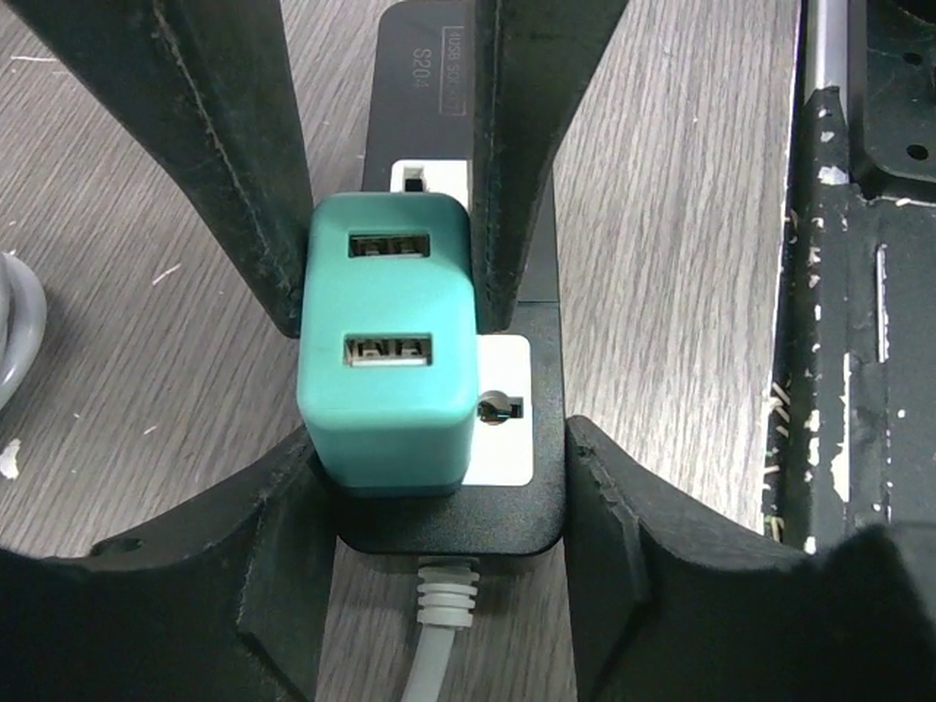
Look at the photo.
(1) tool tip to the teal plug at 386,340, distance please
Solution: That's about 6 centimeters.
